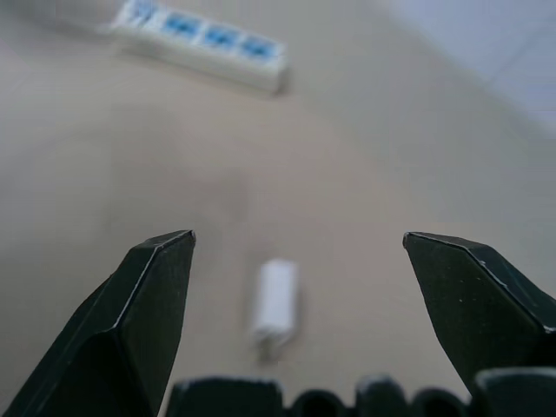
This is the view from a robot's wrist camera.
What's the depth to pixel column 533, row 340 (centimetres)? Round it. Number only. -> 6
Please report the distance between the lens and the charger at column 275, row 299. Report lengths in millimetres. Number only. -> 217
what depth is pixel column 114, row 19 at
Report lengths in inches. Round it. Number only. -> 15
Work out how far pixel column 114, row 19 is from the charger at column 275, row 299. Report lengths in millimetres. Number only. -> 360
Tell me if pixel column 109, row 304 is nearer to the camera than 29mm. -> no
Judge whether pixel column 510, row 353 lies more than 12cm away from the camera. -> no
